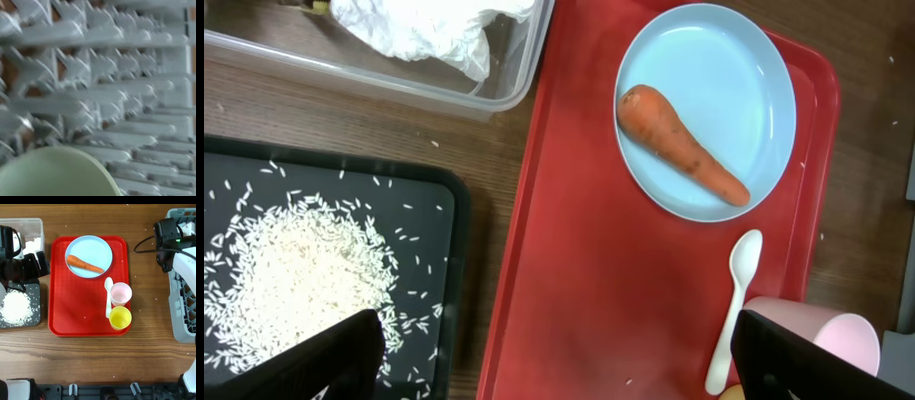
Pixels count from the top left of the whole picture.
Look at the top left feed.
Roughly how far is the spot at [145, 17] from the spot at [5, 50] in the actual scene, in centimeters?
About 23.9 cm
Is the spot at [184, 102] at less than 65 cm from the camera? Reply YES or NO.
YES
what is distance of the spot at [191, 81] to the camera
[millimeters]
About 481 mm
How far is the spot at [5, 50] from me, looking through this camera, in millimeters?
About 261 mm
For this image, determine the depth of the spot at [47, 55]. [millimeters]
About 295 mm
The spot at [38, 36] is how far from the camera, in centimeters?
About 25.2 cm
